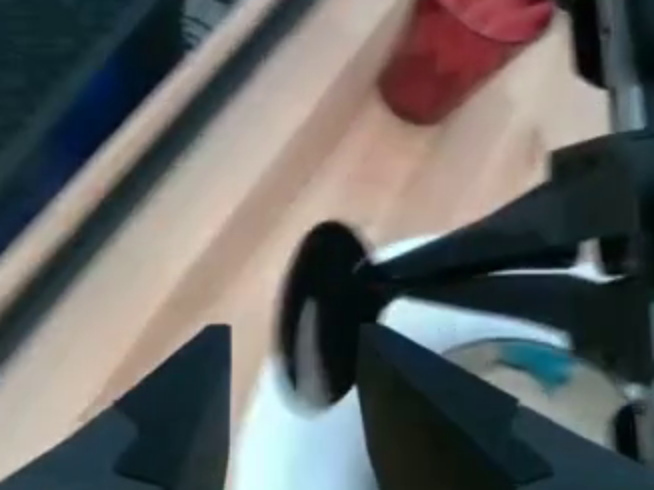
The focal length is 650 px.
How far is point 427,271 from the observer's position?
21.8cm

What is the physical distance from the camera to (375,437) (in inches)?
3.86

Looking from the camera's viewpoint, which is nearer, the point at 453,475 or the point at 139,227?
the point at 453,475

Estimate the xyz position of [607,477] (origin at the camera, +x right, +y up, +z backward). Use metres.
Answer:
(0.025, -0.021, -0.063)

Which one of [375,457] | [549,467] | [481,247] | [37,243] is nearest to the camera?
[549,467]

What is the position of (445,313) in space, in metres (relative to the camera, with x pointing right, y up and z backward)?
(0.079, -0.047, -0.461)

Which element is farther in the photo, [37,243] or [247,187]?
[247,187]

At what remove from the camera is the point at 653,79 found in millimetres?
218

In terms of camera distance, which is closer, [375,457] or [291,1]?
[375,457]

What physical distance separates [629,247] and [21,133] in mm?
569

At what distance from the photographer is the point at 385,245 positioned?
464 mm

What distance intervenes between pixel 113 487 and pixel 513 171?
20.24 inches

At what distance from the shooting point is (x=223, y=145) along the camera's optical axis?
0.46 m

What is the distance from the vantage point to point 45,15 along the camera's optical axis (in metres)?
0.67

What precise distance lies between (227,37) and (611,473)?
18.17 inches

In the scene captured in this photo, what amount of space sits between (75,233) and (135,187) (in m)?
0.05

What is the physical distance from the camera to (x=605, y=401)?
0.45 metres

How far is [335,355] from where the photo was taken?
212mm

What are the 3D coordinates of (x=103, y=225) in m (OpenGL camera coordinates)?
(-0.142, 0.013, -0.395)

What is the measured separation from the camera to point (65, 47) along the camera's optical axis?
659mm

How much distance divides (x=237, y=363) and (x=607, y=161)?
0.842 ft

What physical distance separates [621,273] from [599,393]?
0.884 feet

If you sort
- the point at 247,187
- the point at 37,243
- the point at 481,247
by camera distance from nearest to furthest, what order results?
the point at 481,247 → the point at 37,243 → the point at 247,187
